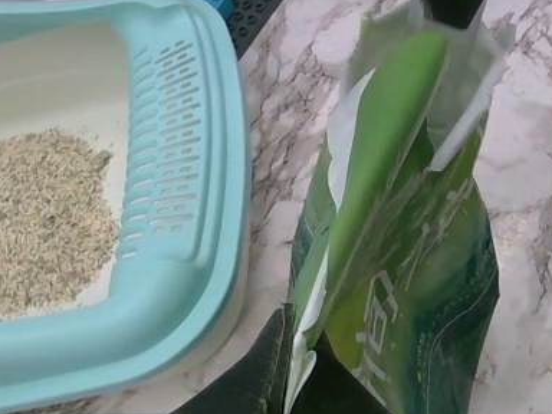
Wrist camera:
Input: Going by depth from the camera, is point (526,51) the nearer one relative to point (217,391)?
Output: no
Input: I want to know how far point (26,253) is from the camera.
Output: 0.50 m
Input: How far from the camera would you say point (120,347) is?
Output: 0.32 m
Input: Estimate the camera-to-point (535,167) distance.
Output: 0.41 m
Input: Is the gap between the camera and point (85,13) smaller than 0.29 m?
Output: no
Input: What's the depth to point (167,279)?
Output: 0.32 m
